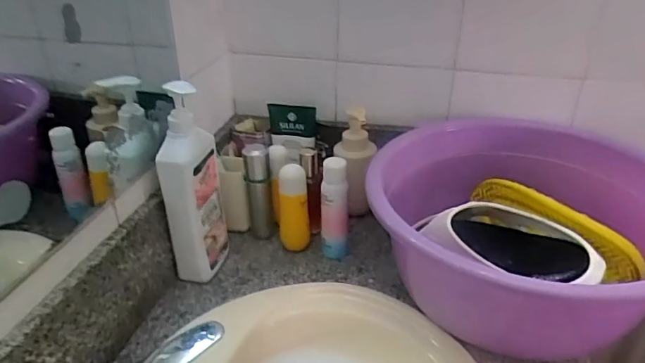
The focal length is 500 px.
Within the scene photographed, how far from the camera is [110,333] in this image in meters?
0.636

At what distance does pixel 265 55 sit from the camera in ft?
2.956

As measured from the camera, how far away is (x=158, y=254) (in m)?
0.727

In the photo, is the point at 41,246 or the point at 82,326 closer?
the point at 82,326

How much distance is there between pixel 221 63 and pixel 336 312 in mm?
517

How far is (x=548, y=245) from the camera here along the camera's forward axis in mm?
605

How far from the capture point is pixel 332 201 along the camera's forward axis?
0.772m

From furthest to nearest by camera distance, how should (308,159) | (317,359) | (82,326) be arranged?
(308,159), (317,359), (82,326)

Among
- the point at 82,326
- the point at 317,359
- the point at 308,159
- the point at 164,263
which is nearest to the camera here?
the point at 82,326

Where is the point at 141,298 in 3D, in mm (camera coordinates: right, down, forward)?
(-252, 163, 701)

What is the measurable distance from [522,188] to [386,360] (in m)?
0.338

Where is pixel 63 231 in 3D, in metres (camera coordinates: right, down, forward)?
(-0.485, 0.093, 0.944)

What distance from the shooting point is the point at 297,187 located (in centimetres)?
77.3

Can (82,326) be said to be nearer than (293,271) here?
Yes

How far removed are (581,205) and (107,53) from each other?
910 mm

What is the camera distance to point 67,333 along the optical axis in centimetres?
55.7

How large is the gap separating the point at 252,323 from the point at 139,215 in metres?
0.213

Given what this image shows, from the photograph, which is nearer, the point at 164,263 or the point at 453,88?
the point at 164,263

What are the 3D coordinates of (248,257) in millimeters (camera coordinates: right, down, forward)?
(-123, 126, 831)

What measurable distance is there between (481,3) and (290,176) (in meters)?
0.428

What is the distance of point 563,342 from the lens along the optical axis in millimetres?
574

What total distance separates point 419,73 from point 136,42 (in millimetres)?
531

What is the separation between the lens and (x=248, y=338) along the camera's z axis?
683 mm
